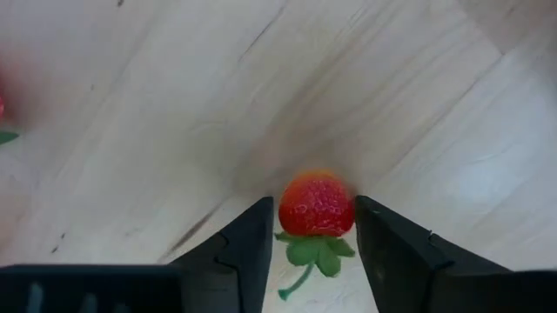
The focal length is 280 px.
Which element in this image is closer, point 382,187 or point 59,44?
point 59,44

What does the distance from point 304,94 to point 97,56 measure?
0.067m

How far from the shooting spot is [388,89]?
0.327 feet

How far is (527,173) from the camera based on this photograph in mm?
116

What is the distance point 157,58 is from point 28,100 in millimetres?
45

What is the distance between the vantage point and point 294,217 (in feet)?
0.313

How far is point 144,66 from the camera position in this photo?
9.0cm

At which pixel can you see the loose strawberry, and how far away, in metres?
(315, 204), 0.095 metres

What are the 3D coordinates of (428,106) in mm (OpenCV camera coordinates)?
(54, -19, 103)

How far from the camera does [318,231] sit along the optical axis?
0.318 ft

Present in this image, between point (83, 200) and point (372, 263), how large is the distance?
104 mm

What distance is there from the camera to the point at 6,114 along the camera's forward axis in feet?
0.299

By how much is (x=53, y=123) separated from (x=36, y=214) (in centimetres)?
3.7

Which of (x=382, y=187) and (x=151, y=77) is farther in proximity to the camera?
(x=382, y=187)

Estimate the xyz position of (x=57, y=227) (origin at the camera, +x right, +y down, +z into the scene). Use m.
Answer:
(-0.085, 0.026, 0.106)

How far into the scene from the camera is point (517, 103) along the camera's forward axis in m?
0.105

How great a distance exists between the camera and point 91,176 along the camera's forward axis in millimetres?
101
